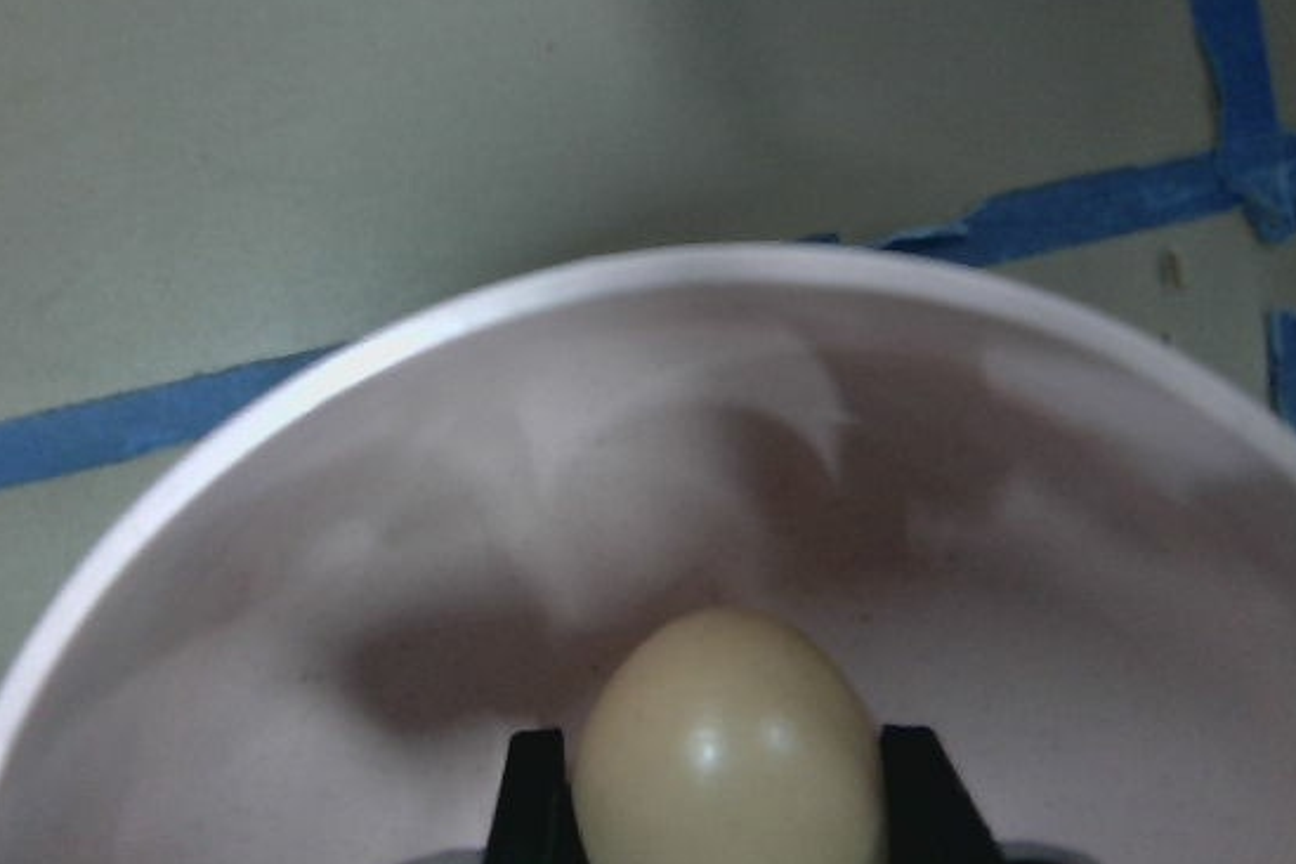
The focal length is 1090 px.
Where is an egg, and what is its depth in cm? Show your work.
Position in the image: (725, 777)
Edges: (574, 788), (881, 788)
Size in the image = 881 − 574 = 307 px
Actual size ≈ 3.9 cm
Distance = focal length × actual size ÷ size in the image = 1090 × 3.9 ÷ 307 = 13.8 cm
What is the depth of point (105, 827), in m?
0.116
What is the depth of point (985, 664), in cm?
15.3
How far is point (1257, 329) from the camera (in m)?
0.162
